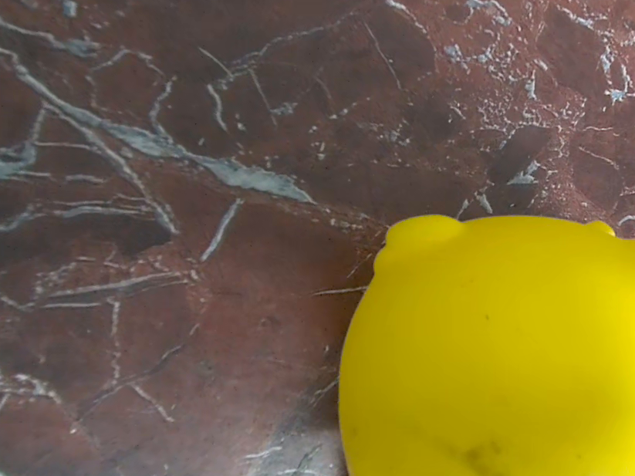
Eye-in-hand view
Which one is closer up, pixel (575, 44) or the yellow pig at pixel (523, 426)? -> Looks like the yellow pig at pixel (523, 426).
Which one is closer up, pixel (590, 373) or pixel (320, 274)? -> Looks like pixel (590, 373).
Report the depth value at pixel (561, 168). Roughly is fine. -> Roughly 8 inches.
